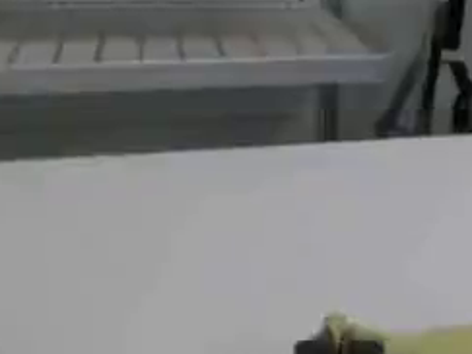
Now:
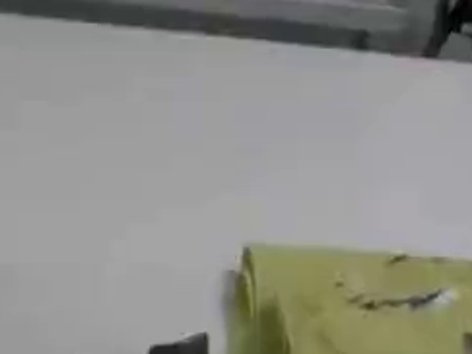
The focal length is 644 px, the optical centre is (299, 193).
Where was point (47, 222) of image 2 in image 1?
out of view
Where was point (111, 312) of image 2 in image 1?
out of view
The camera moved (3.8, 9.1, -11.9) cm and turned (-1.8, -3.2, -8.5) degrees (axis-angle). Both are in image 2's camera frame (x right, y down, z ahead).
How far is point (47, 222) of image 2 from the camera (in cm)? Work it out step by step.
Same point in image 1: out of view, so can't triangulate
Depth by eye ≈ 30.9 cm
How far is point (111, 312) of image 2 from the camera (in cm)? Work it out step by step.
Same point in image 1: out of view, so can't triangulate
Depth by eye ≈ 26.2 cm
